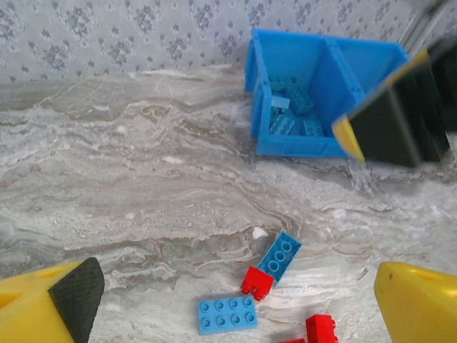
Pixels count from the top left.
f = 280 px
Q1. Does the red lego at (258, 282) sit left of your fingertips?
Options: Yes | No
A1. No

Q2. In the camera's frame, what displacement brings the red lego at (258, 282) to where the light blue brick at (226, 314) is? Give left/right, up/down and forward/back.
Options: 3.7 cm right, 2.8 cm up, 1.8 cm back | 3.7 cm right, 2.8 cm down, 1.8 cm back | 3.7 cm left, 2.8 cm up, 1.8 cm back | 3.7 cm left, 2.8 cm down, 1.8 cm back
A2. 3.7 cm left, 2.8 cm down, 1.8 cm back

